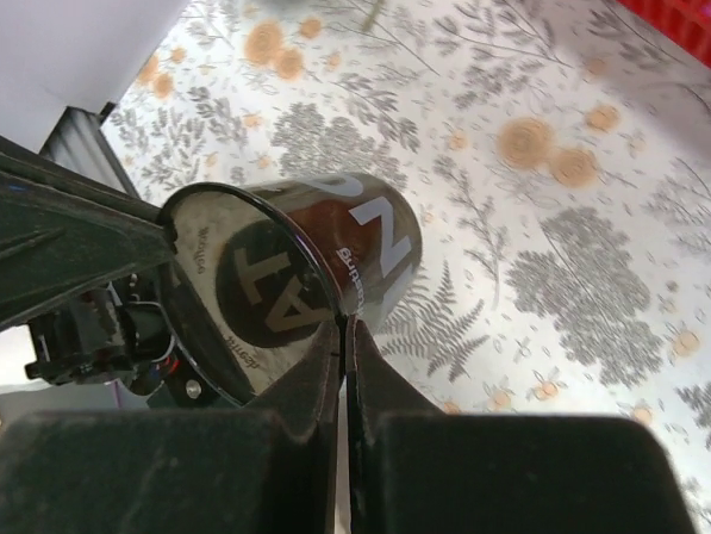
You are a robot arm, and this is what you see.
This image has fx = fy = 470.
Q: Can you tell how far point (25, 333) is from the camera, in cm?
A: ~37.6 centimetres
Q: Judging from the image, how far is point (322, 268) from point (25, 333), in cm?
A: ~35.7 centimetres
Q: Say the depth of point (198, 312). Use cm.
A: ~19.2 centimetres
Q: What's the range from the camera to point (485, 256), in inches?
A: ~14.7 inches
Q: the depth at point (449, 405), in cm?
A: ~38.3 centimetres
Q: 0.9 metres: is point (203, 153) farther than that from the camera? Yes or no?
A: no
